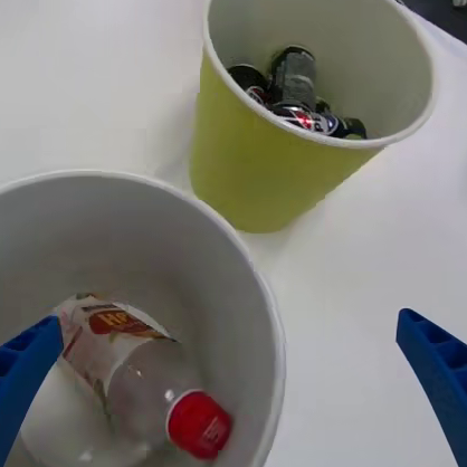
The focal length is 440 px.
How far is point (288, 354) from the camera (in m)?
0.465
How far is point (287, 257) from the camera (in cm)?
51.7
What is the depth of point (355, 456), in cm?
43.5
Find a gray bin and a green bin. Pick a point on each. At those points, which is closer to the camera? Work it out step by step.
Gray bin: pixel (253, 312), depth: about 26.5 cm
Green bin: pixel (258, 168), depth: about 37.7 cm
Depths: 26.5 < 37.7
Closer to the camera: gray bin
